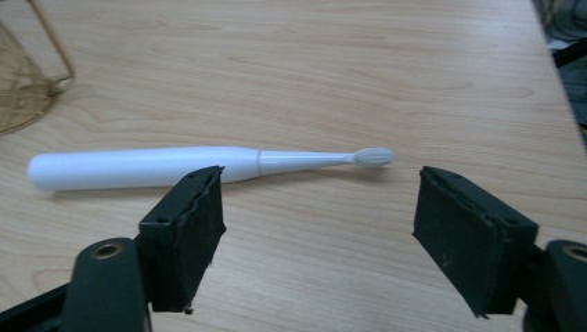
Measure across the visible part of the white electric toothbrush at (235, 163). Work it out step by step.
True size ≈ 23.1 cm
Edges: (28, 172), (393, 157)
Apparent size = sqrt((393 - 28)^2 + (172 - 157)^2) = 365 px
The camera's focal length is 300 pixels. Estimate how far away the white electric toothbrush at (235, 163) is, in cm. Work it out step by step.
Depth = focal length * true size / apparent size = 300 * 23.1 / 365 = 19.0 cm
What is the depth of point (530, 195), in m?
0.17
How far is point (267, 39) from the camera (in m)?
0.31
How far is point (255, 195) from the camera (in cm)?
19.1
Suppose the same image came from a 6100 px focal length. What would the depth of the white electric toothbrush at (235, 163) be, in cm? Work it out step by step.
Depth = focal length * true size / apparent size = 6100 * 23.1 / 365 = 386.1 cm
